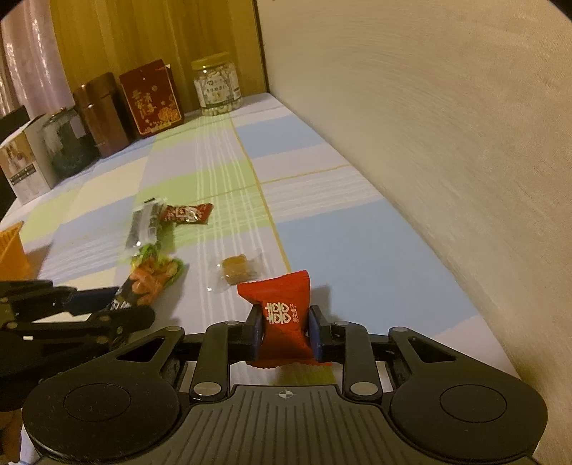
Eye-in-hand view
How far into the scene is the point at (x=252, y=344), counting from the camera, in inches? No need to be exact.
The depth is 4 in.
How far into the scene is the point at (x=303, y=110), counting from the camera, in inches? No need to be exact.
The depth is 17 in.
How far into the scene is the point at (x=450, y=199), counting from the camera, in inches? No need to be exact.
The depth is 7 in.
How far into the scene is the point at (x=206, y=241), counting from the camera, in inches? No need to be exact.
The depth is 10 in.
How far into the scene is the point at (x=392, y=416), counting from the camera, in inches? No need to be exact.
The depth is 2 in.
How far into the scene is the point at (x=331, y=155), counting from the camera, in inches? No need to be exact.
The depth is 13 in.
